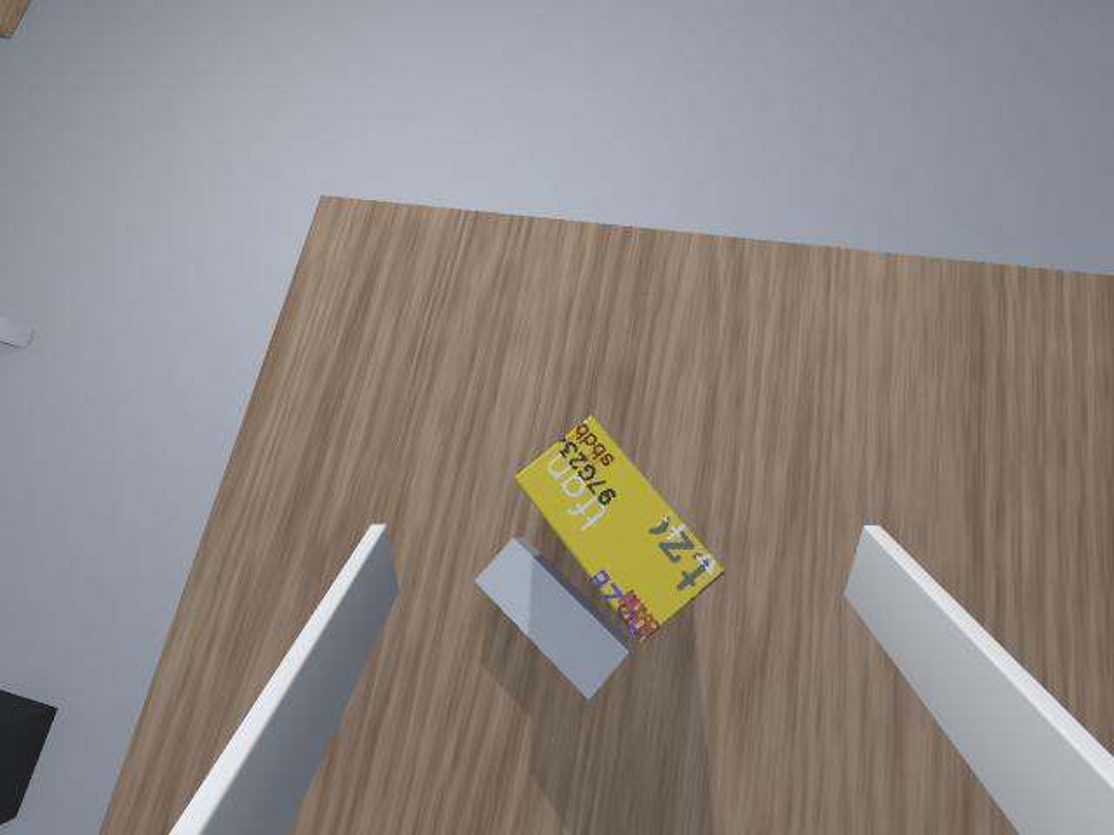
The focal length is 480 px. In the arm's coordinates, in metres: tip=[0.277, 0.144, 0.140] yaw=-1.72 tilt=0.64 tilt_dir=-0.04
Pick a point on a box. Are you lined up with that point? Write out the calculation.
Box: at (618, 529)
Where the gripper would land, going straight down: (616, 547)
Offset right in the picture ≈ 0.001 m
Offset up in the picture ≈ 0.006 m
Picture right, in the arm's axes = (cos(yaw), sin(yaw)) = (cos(-1.72), sin(-1.72)) = (-0.149, -0.989)
Picture up, in the arm's axes = (-sin(yaw), cos(yaw)) = (0.989, -0.149)
Move = offset right × picture right + offset up × picture up = 0.001 × (-0.149, -0.989) + 0.006 × (0.989, -0.149) = (0.006, -0.002) m
Target = tip + move = (0.277, 0.144) + (0.006, -0.002) = (0.283, 0.142) m
Length of the move = √(0.006² + (-0.002)²) = 0.006 m
Lined up (within 0.02 m)? 0.006 < 0.02, so yes
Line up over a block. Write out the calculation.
Block: at (554, 614)
Where the gripper would land, going straight down: (616, 547)
Offset right in the picture ≈ -0.029 m
Offset up in the picture ≈ -0.033 m
Picture right, in the arm's axes = (cos(yaw), sin(yaw)) = (cos(-1.72), sin(-1.72)) = (-0.149, -0.989)
Picture up, in the arm's axes = (-sin(yaw), cos(yaw)) = (0.989, -0.149)
Move = offset right × picture right + offset up × picture up = -0.029 × (-0.149, -0.989) + (-0.033) × (0.989, -0.149) = (-0.028, 0.034) m
Target = tip + move = (0.277, 0.144) + (-0.028, 0.034) = (0.249, 0.178) m
Length of the move = √((-0.028)² + 0.034²) = 0.044 m
Lined up to begin with (within 0.02 m)? 0.044 ≥ 0.02, so no
